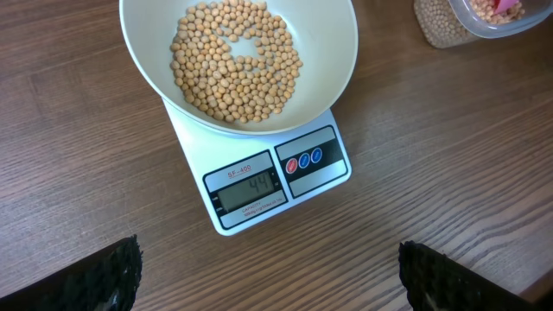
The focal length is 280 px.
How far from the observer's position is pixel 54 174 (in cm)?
24.2

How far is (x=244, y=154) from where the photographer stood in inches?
10.40

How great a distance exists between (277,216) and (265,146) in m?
0.074

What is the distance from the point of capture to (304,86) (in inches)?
10.01

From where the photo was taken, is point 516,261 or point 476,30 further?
point 516,261

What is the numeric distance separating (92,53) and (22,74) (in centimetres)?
6.0

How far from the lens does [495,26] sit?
0.972ft

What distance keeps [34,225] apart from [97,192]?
53 mm

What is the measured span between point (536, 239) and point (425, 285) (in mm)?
420

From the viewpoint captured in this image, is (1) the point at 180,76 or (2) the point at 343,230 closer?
(1) the point at 180,76

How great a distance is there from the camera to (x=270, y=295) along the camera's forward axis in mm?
276

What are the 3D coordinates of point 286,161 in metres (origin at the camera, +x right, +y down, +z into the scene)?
(0.009, 0.006, 0.276)

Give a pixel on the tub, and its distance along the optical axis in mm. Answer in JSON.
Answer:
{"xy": [449, 26], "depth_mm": 320}

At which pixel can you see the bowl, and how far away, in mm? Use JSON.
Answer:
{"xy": [328, 60], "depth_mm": 240}

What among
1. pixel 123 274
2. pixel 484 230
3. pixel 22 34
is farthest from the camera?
pixel 484 230

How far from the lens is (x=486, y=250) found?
348 millimetres

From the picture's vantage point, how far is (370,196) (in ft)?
1.037

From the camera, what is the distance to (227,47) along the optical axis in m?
0.247

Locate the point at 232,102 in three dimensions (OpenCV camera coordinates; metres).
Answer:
(-0.038, -0.045, 0.238)
